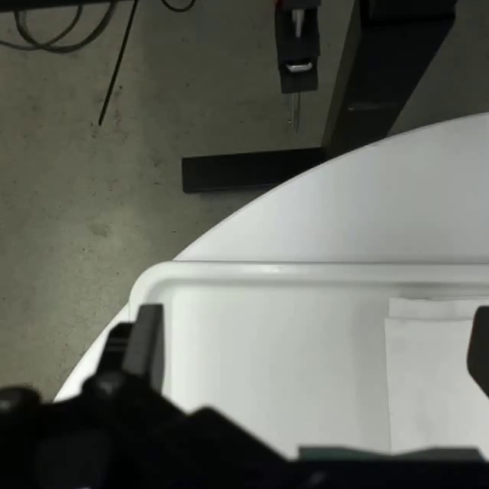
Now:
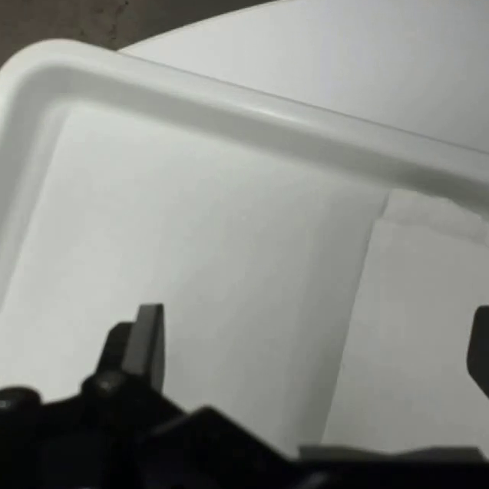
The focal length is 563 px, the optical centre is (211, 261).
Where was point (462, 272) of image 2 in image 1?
[448, 339]
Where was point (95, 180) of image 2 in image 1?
[199, 338]
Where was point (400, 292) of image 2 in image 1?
[412, 362]
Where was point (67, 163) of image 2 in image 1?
[178, 331]
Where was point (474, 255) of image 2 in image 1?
[453, 327]
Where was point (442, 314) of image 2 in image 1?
[443, 368]
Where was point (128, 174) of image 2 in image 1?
[219, 329]
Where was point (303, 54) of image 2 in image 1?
[307, 217]
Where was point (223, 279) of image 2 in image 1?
[299, 381]
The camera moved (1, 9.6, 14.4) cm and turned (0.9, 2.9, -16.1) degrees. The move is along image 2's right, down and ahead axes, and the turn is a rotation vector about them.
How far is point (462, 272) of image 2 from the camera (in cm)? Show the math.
Same point in image 1: (448, 339)
Lens distortion: small
With the camera's turn undone = (448, 339) rotated by (-0.9, -2.9, 16.1) degrees = (385, 404)
Shift in y = 404 - 272 = 132 px
Pixels from centre = 404 - 261 = 143 px
Depth = (focal length × move down - pixels from centre × move ahead) / shift = (563 × 9.6 - 143 × 14.4) / 132 = (5404.8 - 2059.2) / 132 = 3345.6 / 132 = 25.3 cm
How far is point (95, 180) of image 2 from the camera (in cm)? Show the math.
Same point in image 1: (199, 338)
Lens distortion: small
With the camera's turn undone = (199, 338) rotated by (-0.9, -2.9, 16.1) degrees = (148, 337)
Shift in y = 337 - 180 = 157 px
Pixels from centre = 337 - 261 = 76 px
Depth = (focal length × move down - pixels from centre × move ahead) / shift = (563 × 9.6 - 76 × 14.4) / 157 = (5404.8 - 1094.4) / 157 = 4310.4 / 157 = 27.5 cm
